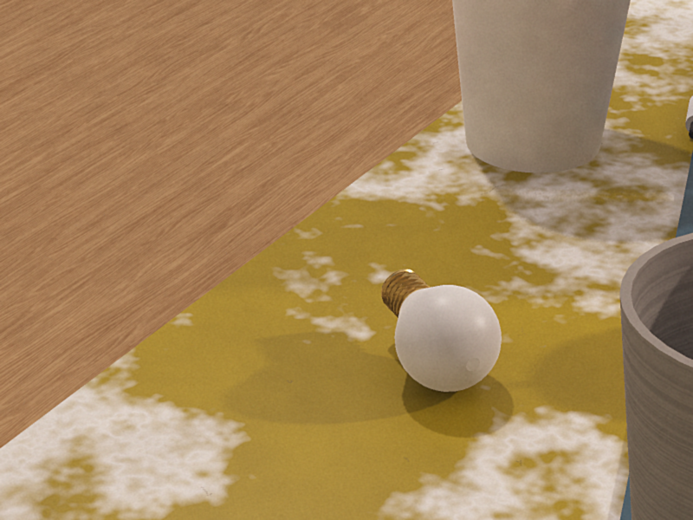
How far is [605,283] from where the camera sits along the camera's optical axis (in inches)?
28.63

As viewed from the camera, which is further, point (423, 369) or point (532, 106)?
point (532, 106)

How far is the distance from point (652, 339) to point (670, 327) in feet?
0.180

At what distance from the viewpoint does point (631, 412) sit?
0.506 m

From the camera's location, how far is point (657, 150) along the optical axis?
0.830 metres

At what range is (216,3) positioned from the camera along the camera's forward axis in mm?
3260

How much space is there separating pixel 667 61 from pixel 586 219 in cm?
17.6

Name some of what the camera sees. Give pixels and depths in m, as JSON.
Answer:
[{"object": "bulb", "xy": [442, 332], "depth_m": 0.638}]

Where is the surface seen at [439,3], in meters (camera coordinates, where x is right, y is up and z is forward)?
(0.166, 0.456, 3.253)

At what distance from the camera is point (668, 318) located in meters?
0.532

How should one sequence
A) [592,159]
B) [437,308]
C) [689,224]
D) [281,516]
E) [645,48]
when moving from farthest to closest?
1. [645,48]
2. [592,159]
3. [689,224]
4. [437,308]
5. [281,516]

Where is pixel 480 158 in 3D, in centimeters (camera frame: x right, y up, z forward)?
(6.0, 4.6, 82.2)

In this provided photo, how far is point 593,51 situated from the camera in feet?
2.564

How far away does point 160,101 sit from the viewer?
9.510 feet

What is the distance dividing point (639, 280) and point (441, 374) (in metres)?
0.142

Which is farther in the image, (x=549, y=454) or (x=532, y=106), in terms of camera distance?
(x=532, y=106)

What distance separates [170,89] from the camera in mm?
2939

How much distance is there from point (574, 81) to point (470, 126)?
0.187 ft
